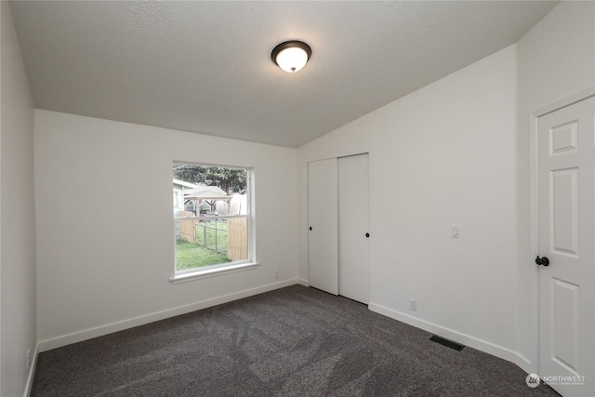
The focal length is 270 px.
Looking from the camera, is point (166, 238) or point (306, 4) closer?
point (306, 4)

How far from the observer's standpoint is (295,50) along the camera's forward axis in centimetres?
208

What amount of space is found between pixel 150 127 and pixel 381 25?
2690mm

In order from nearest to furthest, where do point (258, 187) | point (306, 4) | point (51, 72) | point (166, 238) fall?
point (306, 4) → point (51, 72) → point (166, 238) → point (258, 187)

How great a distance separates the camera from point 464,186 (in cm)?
267

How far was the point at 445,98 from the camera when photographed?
2809mm

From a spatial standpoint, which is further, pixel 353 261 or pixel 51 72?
pixel 353 261

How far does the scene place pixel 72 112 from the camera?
2693mm

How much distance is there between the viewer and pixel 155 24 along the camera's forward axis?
5.87ft

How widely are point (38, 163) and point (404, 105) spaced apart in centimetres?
386

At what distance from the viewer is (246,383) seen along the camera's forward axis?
83.1 inches

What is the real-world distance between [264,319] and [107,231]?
2024 millimetres

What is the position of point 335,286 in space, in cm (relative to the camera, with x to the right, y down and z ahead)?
(57, 134, 405)

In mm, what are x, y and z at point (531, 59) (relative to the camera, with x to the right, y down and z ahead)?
(1909, -1131, 2186)

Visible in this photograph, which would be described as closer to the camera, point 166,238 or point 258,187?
point 166,238

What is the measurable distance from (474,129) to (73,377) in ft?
13.7

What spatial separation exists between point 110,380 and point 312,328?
1.87 metres

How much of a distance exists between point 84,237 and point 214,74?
2151 mm

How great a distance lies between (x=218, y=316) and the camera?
3312 millimetres

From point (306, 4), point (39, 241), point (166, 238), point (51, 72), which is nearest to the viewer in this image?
point (306, 4)

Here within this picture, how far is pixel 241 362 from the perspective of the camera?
239cm

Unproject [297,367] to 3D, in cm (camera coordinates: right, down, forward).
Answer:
(0, 145, 230)

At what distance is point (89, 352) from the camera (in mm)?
2541
